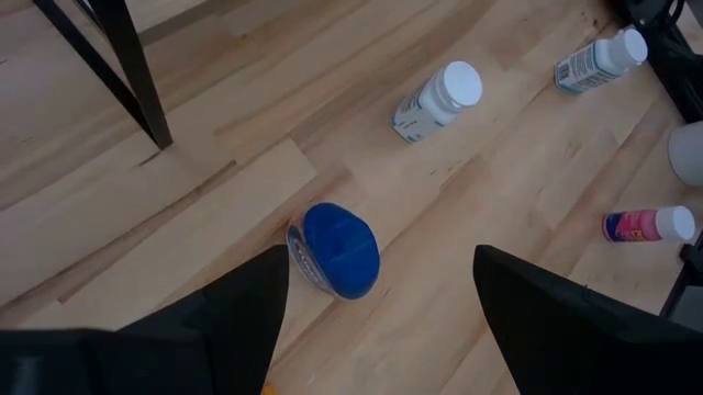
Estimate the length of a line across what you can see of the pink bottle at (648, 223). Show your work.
Actual size ~ 3.6 cm
Edges: (648, 210), (649, 241)
Size in the image = sqrt((649 - 648)**2 + (241 - 210)**2) = 31 px
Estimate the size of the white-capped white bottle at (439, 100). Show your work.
Actual size ~ 8.8 cm
Edges: (398, 132), (475, 72)
Size in the image = sqrt((475 - 398)**2 + (132 - 72)**2) = 98 px
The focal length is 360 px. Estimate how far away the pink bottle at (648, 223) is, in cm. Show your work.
Depth = focal length * actual size / size in the image = 360 * 3.6 / 31 = 41.8 cm
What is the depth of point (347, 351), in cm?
30.9
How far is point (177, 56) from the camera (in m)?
0.289
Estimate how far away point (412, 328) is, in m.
0.334
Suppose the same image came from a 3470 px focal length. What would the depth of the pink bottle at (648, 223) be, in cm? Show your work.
Depth = focal length * actual size / size in the image = 3470 * 3.6 / 31 = 403.0 cm
